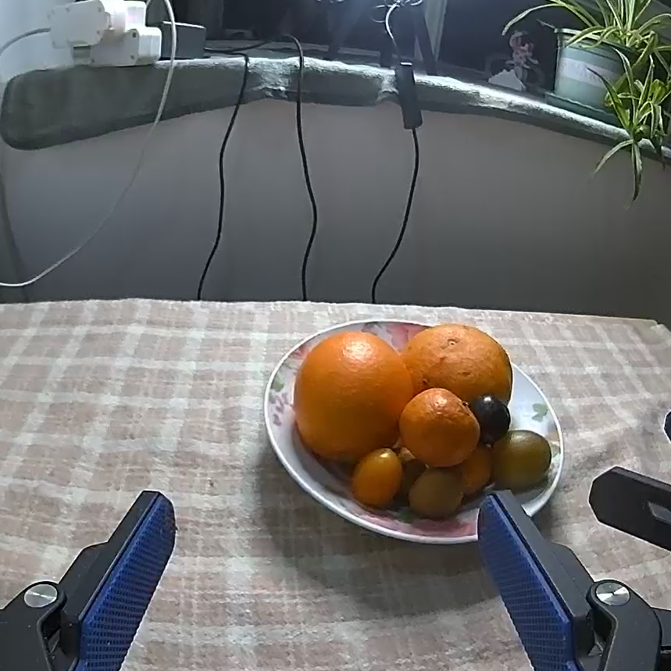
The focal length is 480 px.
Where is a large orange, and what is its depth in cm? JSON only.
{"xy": [351, 390], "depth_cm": 23.4}
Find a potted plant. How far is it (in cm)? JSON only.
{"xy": [633, 42], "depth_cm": 39.1}
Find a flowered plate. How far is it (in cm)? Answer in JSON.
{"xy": [325, 479], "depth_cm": 24.0}
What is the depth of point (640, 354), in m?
0.41
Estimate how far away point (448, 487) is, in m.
0.23
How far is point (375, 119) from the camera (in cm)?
44.0
